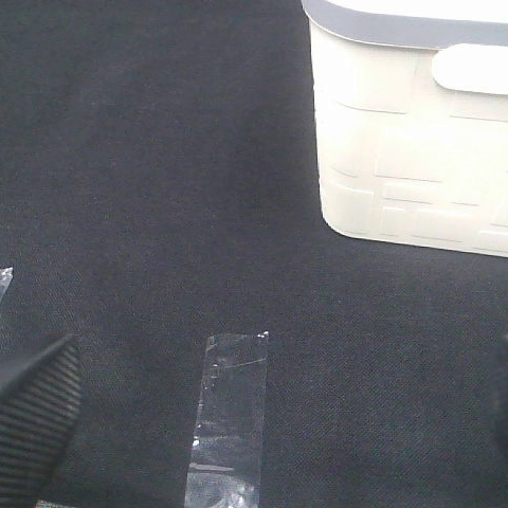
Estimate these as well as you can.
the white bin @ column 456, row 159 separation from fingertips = 250 millimetres
